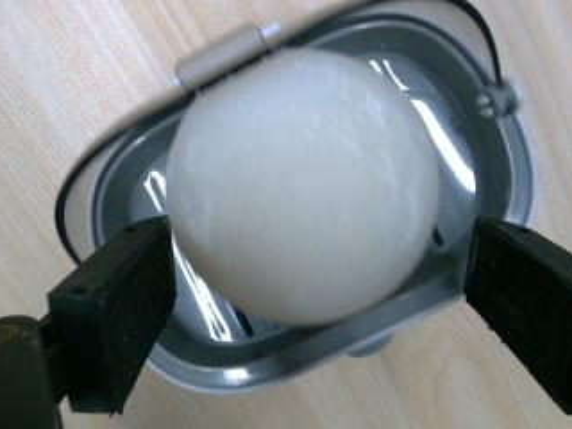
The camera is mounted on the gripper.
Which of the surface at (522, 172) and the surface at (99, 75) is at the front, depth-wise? the surface at (522, 172)
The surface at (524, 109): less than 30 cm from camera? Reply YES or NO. YES
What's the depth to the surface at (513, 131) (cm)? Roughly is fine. 11 cm
